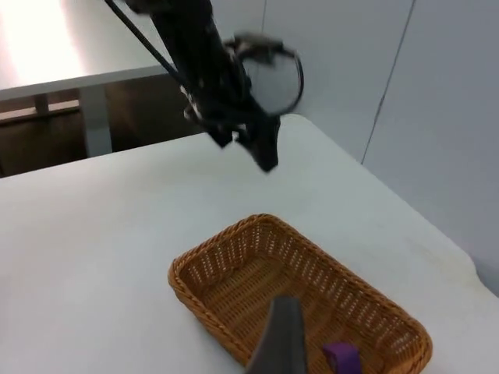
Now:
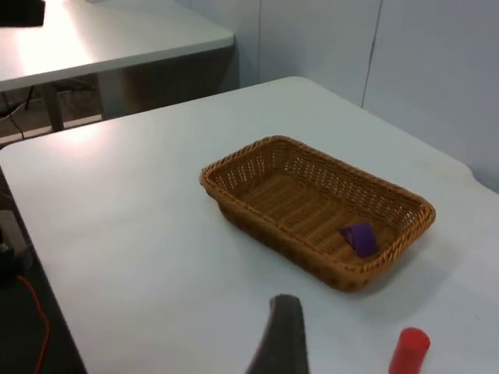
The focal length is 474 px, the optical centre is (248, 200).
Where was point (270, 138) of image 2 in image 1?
[256, 217]
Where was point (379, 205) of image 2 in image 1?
[370, 319]
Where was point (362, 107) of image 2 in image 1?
[363, 163]
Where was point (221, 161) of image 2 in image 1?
[197, 250]
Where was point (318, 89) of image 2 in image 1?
[317, 133]
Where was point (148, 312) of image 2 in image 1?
out of view
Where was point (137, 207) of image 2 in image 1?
[97, 292]
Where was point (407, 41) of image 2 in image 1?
[420, 109]
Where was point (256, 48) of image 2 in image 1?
[255, 71]
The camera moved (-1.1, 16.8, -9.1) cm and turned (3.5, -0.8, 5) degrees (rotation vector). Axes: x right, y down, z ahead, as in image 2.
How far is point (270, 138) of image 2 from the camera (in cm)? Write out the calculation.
In image 1: (256, 217)
Lens distortion: small
With the camera's turn undone = (256, 217) rotated by (-3.5, 0.8, -5) degrees = (265, 245)
Disparity in y = 245 − 138 = 107 px
Pixels from centre = 245 − 200 = 45 px
Depth = (focal length × move down − pixels from centre × move ahead) ÷ disparity = (474 × 16.8 − 45 × (-9.1)) ÷ 107 = (7963.2 − (-409.5)) ÷ 107 = 8372.7 ÷ 107 = 78.2 cm
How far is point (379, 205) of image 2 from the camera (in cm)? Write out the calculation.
In image 1: (370, 319)
Lens distortion: small
With the camera's turn undone = (370, 319) rotated by (-3.5, 0.8, -5) degrees = (391, 339)
Disparity in y = 339 − 205 = 134 px
Pixels from centre = 339 − 200 = 139 px
Depth = (focal length × move down − pixels from centre × move ahead) ÷ disparity = (474 × 16.8 − 139 × (-9.1)) ÷ 134 = (7963.2 − (-1264.9)) ÷ 134 = 9228.1 ÷ 134 = 68.9 cm
